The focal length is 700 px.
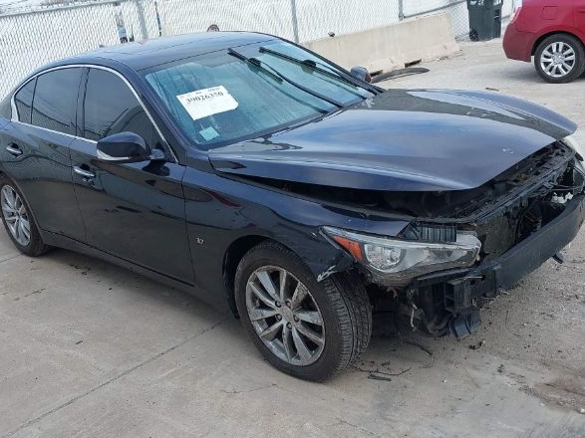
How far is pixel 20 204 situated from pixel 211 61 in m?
2.33

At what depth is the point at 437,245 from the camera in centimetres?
319

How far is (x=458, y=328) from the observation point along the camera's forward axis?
3415mm

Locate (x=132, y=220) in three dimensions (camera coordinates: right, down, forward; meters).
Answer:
(-1.01, 0.01, 4.36)

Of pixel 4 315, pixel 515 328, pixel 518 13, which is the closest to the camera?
pixel 515 328

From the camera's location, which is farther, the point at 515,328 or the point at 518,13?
the point at 518,13

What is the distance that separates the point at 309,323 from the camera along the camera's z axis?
11.7 ft

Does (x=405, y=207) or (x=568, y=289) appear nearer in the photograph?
(x=405, y=207)

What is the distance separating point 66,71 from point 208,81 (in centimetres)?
129

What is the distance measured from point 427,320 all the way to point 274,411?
876mm

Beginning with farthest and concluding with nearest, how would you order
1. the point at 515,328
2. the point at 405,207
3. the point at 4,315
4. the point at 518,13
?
the point at 518,13, the point at 4,315, the point at 515,328, the point at 405,207

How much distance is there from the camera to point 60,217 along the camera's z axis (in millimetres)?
5143

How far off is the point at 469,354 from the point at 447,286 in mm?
732

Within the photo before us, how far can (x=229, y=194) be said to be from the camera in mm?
3678

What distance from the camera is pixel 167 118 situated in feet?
13.4

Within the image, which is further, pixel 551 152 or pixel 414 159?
pixel 551 152

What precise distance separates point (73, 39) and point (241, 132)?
781cm

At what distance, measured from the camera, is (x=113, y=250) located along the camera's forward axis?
470 centimetres

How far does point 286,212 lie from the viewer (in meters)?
3.41

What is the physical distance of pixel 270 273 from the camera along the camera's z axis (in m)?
3.64

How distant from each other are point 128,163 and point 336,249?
5.34 feet

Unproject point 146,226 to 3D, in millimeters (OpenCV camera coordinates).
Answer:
(-898, 46, 4266)

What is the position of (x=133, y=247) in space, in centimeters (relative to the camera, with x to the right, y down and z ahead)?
(-103, 18, 448)
